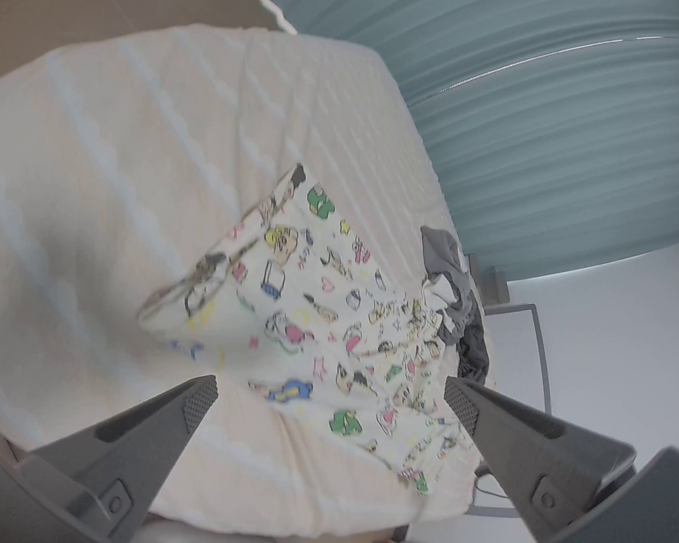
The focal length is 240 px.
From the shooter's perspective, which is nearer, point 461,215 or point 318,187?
point 318,187

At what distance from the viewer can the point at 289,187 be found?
0.267 m

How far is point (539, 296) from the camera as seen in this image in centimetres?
162.6

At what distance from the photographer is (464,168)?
1.380 meters

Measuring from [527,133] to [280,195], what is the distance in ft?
5.181

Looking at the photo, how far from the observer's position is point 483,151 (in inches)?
49.42

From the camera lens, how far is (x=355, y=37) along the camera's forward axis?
1009mm

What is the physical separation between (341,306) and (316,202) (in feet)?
0.452

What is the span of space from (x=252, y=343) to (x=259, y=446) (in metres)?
0.094

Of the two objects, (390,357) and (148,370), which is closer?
(148,370)

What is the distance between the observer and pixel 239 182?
219 millimetres

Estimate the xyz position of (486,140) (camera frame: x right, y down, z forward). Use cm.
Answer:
(87.9, -76.2, 120.4)

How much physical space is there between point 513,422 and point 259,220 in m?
0.227

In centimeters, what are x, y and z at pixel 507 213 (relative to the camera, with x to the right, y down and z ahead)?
(118.5, -39.3, 149.5)

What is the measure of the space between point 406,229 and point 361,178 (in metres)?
0.220

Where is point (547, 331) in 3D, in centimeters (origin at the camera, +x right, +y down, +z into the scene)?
(147.4, 43.6, 140.1)

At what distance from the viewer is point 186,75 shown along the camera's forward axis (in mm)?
174

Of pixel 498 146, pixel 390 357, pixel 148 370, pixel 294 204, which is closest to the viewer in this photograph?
pixel 148 370

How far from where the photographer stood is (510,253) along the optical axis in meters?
1.723

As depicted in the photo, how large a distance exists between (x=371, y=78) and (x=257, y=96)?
2.093 ft

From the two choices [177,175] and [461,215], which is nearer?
[177,175]

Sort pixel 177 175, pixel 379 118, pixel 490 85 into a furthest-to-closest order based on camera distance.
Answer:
pixel 490 85, pixel 379 118, pixel 177 175

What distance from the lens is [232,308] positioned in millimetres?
180
